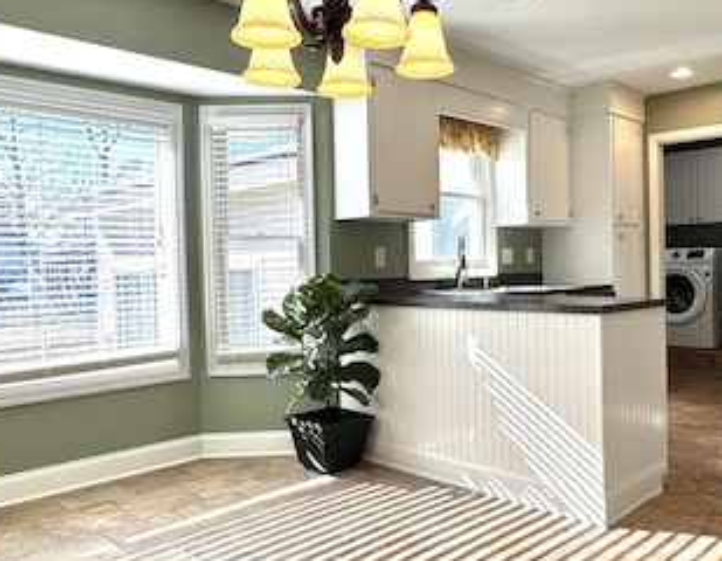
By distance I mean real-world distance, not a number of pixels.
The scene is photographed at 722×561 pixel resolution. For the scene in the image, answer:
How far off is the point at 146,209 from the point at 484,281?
225cm

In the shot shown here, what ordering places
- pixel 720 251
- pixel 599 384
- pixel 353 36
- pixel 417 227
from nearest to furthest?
1. pixel 353 36
2. pixel 599 384
3. pixel 417 227
4. pixel 720 251

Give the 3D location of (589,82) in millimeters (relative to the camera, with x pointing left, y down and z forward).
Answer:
(-1769, -1515, 4965)

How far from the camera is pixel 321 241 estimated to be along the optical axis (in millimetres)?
3971

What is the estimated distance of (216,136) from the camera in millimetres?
3941

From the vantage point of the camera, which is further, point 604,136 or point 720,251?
point 720,251

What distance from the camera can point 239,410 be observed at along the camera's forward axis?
13.1 ft

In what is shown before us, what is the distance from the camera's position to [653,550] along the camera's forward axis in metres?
2.49

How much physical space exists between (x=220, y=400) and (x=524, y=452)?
1.85m

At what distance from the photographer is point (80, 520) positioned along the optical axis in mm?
3123

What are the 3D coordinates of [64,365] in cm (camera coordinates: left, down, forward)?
(150, 43, 356)

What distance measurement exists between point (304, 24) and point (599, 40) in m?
2.74

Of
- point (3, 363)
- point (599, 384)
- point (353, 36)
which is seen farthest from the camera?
point (3, 363)

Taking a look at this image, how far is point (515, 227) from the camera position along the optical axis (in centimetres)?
503

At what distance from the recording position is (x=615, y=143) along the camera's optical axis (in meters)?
4.99

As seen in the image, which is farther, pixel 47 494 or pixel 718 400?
pixel 718 400

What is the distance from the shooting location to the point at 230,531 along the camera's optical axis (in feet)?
9.44

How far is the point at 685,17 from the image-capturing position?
3608mm

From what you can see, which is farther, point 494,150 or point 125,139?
point 494,150

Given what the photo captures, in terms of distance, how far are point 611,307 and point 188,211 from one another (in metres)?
2.41

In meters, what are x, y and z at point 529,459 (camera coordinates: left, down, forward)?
(-0.78, 0.82, 3.01)

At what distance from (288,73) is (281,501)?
2025 mm

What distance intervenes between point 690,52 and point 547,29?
113cm
